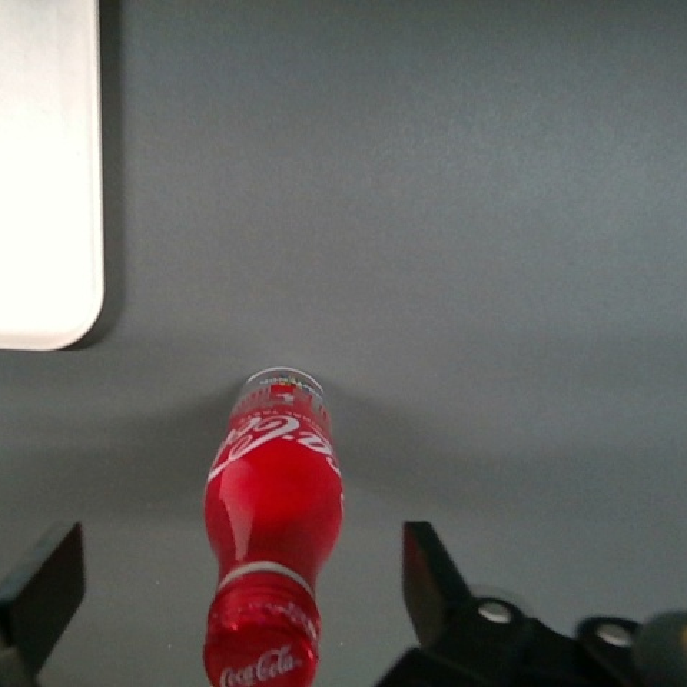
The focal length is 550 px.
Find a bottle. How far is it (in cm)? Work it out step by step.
Location: (272, 494)
Edges: (206, 527), (339, 528)
Size in pixels = sqrt((339 - 206)^2 + (528 - 527)^2) = 133 px
Physical size ≈ 4.3 cm
Depth = focal length * physical size / size in pixels = 550 * 4.3 / 133 = 17.8 cm
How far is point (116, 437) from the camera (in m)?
0.305
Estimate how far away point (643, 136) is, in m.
0.273
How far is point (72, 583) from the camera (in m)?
0.134
